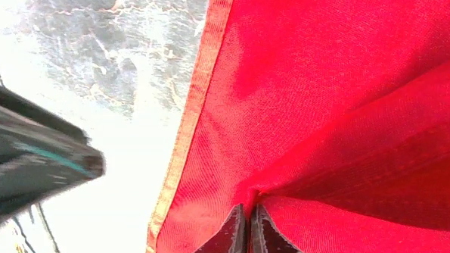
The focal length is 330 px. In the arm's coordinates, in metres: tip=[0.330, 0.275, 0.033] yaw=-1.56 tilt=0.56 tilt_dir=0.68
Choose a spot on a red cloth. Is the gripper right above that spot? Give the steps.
Red cloth: at (386, 124)
Spot straight below the gripper: (264, 190)
Error right in the image ≈ 0.051 m
Error up in the image ≈ 0.041 m
Image right, in the arm's axes = (cos(yaw), sin(yaw)) = (cos(-1.56), sin(-1.56)) = (0.011, -1.000)
Image up, in the arm's axes = (-sin(yaw), cos(yaw)) = (1.000, 0.011)
Move = error right × image right + error up × image up = 0.051 × (0.011, -1.000) + 0.041 × (1.000, 0.011) = (0.042, -0.051) m
Goal = tip + move = (0.330, 0.275) + (0.042, -0.051) = (0.372, 0.224) m
Distance to move = √(0.042² + (-0.051)²) = 0.066 m
Lined up (within 0.02 m)? 0.066 ≥ 0.02, so no
